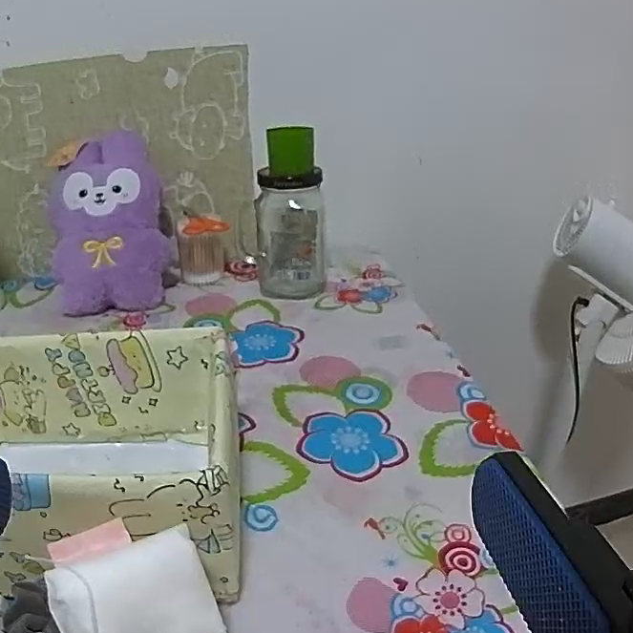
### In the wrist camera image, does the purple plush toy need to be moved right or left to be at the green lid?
right

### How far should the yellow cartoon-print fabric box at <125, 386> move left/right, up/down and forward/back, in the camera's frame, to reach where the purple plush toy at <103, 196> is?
0.076 m left, 0.173 m up, 0.253 m forward

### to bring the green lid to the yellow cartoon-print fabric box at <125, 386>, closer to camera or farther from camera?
closer

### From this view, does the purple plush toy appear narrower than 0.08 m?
no

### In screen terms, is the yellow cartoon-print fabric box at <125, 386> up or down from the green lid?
down

